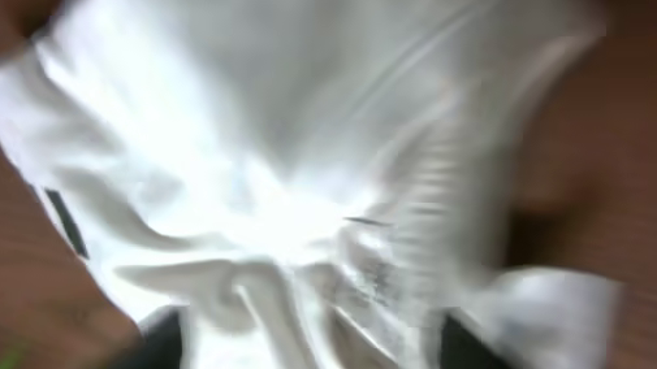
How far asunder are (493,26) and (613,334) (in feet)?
0.499

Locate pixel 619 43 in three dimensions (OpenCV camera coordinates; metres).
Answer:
(0.083, -0.040, 0.123)

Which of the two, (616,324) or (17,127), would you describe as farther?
(616,324)

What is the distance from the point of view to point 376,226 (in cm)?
11.4

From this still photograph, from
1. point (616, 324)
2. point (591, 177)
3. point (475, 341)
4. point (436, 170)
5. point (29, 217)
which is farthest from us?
point (29, 217)

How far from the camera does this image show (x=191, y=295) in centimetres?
13.7

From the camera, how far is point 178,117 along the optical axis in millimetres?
115

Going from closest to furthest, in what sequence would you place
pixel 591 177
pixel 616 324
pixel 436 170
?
pixel 436 170 → pixel 591 177 → pixel 616 324

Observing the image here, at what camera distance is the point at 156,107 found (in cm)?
11.5

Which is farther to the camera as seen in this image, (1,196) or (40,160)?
(1,196)

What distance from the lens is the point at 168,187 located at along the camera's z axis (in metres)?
0.122

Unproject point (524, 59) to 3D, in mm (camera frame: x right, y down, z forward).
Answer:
(45, -29, 98)

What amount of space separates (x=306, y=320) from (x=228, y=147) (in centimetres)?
6.3

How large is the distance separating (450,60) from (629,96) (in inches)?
2.75

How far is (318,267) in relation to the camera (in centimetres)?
13.2

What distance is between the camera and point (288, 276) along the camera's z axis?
0.458 feet

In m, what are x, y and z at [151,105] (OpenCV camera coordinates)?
(-0.049, -0.022, 0.115)

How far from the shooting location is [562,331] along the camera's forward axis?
137 mm

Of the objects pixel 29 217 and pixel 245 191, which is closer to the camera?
pixel 245 191

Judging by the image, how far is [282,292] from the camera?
0.462 ft

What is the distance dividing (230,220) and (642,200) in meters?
0.138

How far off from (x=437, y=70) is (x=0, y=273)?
0.839ft

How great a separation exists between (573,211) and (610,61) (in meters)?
0.053
